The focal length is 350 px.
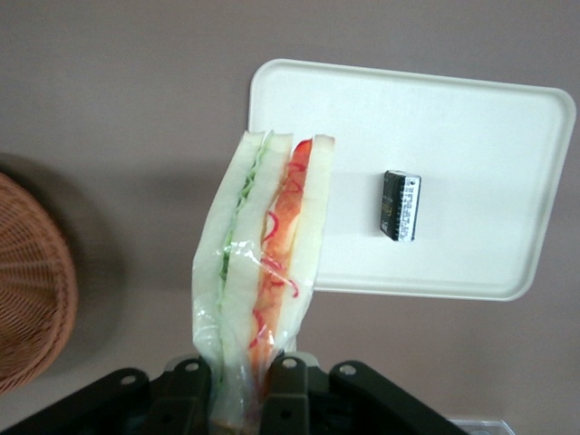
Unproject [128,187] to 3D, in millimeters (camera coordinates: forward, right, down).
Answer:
(417, -196, -42)

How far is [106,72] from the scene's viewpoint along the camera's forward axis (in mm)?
387

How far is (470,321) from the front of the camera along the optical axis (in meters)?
0.48

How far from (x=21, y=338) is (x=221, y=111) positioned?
37.4cm

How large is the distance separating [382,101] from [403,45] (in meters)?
0.07

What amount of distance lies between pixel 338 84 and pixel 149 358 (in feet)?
1.39

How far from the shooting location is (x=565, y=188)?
440mm

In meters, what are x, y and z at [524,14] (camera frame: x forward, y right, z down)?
(0.392, 0.259, -0.232)

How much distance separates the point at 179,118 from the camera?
1.319ft

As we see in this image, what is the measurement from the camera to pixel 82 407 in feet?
0.31

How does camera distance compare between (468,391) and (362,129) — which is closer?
(362,129)

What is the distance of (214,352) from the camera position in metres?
0.12

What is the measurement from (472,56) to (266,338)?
1.376 feet

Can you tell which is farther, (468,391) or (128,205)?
(468,391)

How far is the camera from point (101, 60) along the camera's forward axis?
0.38 m

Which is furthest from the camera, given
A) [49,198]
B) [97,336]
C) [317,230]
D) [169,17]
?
[97,336]

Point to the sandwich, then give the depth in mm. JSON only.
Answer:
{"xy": [262, 272], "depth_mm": 135}

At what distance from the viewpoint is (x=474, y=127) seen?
1.366 feet
